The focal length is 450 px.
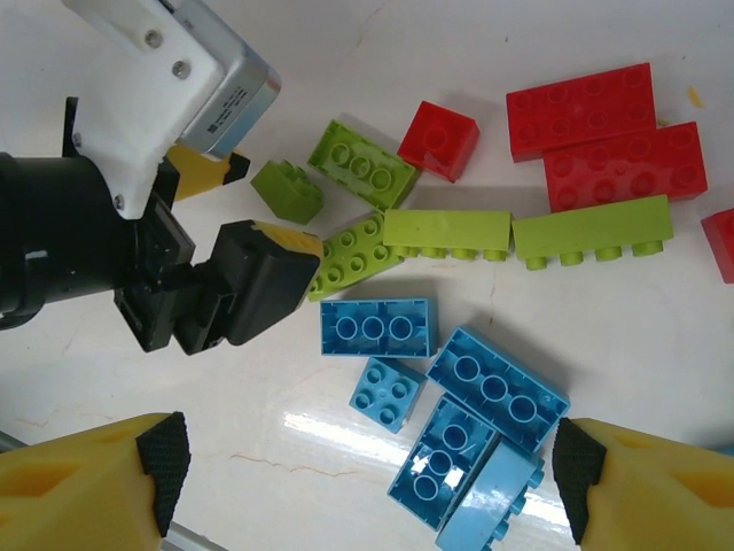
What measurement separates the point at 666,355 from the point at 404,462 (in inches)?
5.86

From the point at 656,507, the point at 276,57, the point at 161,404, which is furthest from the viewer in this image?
the point at 161,404

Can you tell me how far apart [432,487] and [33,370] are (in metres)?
0.368

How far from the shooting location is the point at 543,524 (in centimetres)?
23.3

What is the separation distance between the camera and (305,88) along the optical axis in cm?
29.5

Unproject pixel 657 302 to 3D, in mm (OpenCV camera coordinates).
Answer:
(141, 13, 216)

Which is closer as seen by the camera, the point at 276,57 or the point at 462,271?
the point at 462,271

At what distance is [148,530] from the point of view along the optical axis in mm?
80

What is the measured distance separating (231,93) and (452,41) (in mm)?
157

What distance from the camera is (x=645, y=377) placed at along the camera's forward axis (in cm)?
21.7

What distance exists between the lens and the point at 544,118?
221 millimetres

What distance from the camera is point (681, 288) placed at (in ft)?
0.696

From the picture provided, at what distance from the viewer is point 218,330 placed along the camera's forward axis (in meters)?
0.206

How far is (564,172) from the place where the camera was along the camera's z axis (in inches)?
8.53

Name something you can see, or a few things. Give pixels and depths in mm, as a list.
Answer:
- blue bricks [481, 402]: 229 mm

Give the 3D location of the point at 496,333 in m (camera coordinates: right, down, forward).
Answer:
(0.071, 0.031, 0.244)

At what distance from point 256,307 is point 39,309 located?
81 mm

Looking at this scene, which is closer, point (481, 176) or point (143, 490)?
point (143, 490)
